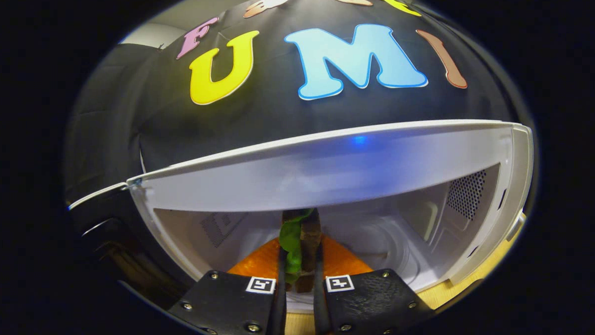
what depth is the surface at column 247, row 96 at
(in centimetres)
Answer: The surface at column 247, row 96 sits about 39.2 centimetres away.
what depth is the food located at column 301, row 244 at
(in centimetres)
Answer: The food located at column 301, row 244 sits about 10.7 centimetres away.
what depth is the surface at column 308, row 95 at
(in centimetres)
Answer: The surface at column 308, row 95 sits about 35.8 centimetres away.
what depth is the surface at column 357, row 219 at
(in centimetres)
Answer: The surface at column 357, row 219 sits about 29.4 centimetres away.
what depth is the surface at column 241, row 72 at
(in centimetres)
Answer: The surface at column 241, row 72 sits about 37.5 centimetres away.
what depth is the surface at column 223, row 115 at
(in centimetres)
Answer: The surface at column 223, row 115 sits about 41.7 centimetres away.
